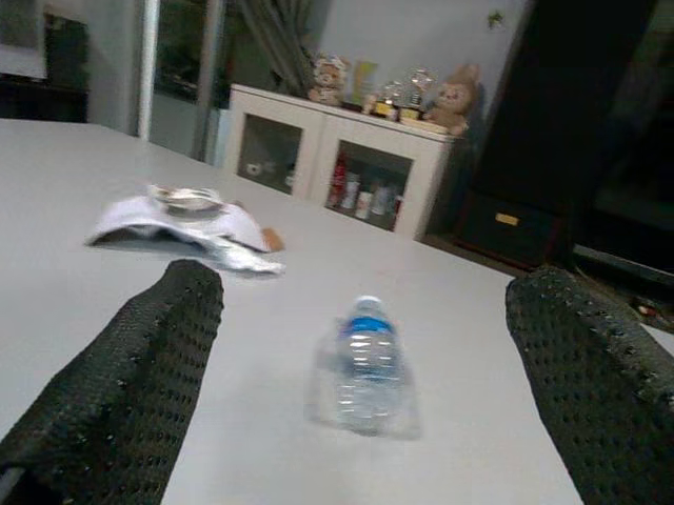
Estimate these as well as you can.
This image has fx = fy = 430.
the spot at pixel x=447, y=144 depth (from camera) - 46.1 inches
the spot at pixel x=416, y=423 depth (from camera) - 12.7 inches
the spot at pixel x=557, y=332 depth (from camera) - 3.2 inches
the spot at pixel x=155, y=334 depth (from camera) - 2.7 inches
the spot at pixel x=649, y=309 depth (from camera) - 41.2 inches
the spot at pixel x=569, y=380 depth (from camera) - 3.1 inches
